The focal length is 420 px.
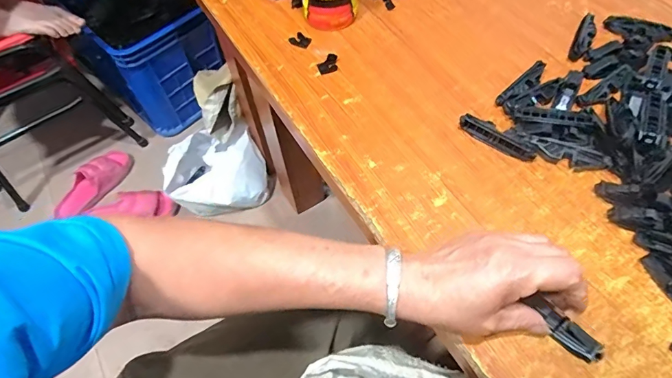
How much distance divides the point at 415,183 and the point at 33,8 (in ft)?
2.943

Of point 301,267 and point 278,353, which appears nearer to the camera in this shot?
point 301,267

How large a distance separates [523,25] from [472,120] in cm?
19.7

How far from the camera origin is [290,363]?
17.51 inches

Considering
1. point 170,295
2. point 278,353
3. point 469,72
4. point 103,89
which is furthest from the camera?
point 103,89

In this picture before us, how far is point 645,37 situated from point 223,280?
554 mm

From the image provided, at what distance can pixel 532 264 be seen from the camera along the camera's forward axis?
0.291 metres

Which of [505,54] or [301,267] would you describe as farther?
[505,54]

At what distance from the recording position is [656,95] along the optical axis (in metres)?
0.442

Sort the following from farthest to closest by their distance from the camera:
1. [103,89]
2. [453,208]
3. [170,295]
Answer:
[103,89]
[453,208]
[170,295]

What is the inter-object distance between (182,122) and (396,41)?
875 mm

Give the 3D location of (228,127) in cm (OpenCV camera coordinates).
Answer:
(-26.4, -15.1, 103.6)

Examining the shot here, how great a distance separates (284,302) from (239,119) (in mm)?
790

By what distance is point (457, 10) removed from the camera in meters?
0.566

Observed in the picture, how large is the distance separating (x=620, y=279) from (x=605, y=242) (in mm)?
34

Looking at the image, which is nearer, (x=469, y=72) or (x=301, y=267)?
(x=301, y=267)

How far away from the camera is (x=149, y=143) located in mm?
1226

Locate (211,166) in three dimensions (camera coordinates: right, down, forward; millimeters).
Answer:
(-304, -54, 1027)

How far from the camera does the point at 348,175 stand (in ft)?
1.401

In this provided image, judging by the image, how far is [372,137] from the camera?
452mm

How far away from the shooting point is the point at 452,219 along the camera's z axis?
397 millimetres

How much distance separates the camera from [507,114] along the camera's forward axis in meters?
0.454

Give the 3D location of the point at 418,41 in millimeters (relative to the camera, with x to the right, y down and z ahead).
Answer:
(105, -188, 536)
